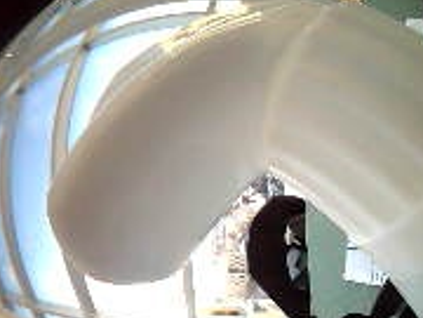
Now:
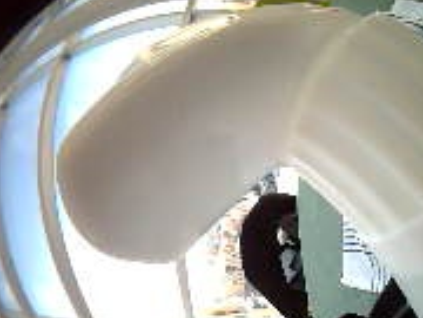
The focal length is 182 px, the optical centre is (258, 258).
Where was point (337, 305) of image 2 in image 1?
[340, 305]
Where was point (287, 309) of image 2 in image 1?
[290, 308]
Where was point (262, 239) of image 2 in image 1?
[268, 239]
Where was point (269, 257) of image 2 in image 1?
[274, 257]
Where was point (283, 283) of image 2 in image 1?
[286, 282]
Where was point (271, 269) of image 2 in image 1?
[275, 269]
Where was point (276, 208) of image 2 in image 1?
[285, 209]
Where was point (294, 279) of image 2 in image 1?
[298, 278]
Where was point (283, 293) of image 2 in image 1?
[286, 292]
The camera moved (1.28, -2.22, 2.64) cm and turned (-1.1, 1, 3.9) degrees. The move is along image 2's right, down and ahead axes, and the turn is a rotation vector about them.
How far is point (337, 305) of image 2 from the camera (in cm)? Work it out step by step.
Match in image 1: (340, 305)
Lens distortion: too large to triangulate
Depth by eye ≈ 31.8 cm
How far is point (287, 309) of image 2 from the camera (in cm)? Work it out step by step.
Match in image 1: (290, 308)
Lens distortion: small
Corrected for the turn = (290, 308) rotated by (1.1, -1, -3.9) degrees = (290, 302)
Disparity in y = 302 − 309 = -7 px, too small to triangulate
Depth by eye ≈ 72.9 cm
